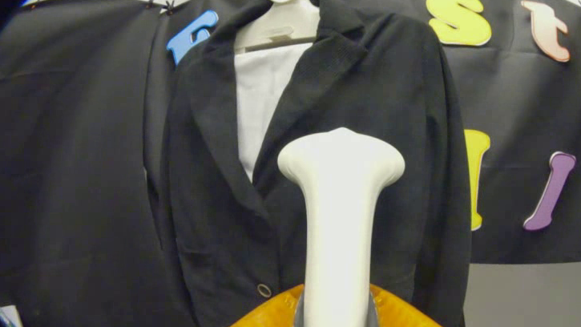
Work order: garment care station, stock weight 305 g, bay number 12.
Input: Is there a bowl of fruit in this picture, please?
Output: No, there is no bowl of fruit in view.
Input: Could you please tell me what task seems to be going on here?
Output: It looks like a hanging garment is being steamed with a white handheld tool.
Input: How far does the camera sit from the white garment steamer near <337, 228> in inches? Roughly is fine.
Output: 5 in
Input: Is it more than 30 in from the camera to the surface at <209, 87>? Return a boolean.
Output: False
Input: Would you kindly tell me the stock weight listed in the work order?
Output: 305 g
Input: Tell me the distance between the camera and the black jacket near <366, 95>. Report lengths in inches. Roughly is fine.
Output: 10 in
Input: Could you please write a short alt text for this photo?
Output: A white handheld tool is held up in front of a dark jacket on a hanger, with colourful letters on the black backdrop.
Input: What depth does the camera see the brass button near <263, 290> at in inches? Roughly is fine.
Output: 12 in
